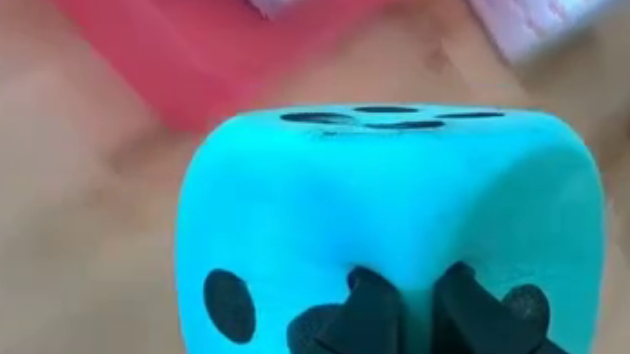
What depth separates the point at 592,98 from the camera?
43.6 centimetres

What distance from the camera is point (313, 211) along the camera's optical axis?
0.11 m

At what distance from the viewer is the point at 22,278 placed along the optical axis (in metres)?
0.22

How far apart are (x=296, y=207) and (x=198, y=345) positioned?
4.9cm

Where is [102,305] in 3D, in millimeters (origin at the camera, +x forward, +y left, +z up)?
(232, 82, -50)

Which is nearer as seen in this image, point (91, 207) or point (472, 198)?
point (472, 198)

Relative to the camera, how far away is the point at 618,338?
35.5 cm

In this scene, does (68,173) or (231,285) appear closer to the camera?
(231,285)

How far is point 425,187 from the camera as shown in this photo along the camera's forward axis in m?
0.10

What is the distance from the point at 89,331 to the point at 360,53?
0.21 metres

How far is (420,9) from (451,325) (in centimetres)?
33.2

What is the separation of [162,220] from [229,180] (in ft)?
0.45

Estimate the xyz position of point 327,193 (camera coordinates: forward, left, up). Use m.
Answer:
(0.107, -0.003, -0.003)

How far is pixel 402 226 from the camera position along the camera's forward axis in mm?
97

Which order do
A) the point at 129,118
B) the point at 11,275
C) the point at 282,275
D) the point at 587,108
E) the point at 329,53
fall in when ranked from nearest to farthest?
1. the point at 282,275
2. the point at 11,275
3. the point at 129,118
4. the point at 329,53
5. the point at 587,108

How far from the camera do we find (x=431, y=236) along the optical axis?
0.10 metres

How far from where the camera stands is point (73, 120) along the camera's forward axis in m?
0.25

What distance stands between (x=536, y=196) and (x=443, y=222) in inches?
1.13

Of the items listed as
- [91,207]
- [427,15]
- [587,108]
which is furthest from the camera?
[587,108]

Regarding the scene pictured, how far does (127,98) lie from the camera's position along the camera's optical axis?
10.56 inches

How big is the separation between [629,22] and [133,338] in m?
0.49

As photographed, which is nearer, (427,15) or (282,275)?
(282,275)

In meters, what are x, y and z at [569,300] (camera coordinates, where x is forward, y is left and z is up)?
(0.129, -0.058, -0.028)
